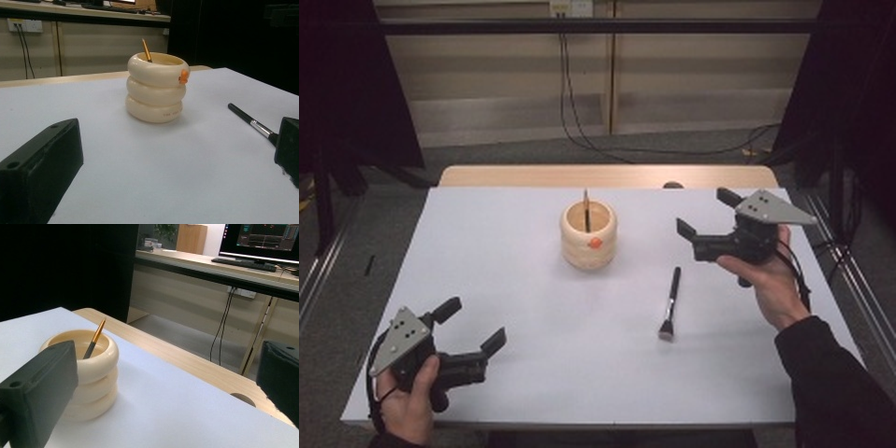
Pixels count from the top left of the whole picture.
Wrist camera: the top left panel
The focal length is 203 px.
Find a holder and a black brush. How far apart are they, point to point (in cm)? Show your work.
Holder: at (156, 89), depth ≈ 30.8 cm
Black brush: at (251, 122), depth ≈ 37.2 cm
Gap across the image ≈ 18.3 cm
Depth gap = 37.2 − 30.8 = 6.4 cm
Distance = √(gap across the image² + depth gap²) = √(18.3² + 6.4²) = 19.4 cm
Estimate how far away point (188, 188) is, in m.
0.227
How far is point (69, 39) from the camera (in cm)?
140.2
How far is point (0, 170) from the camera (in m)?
0.054
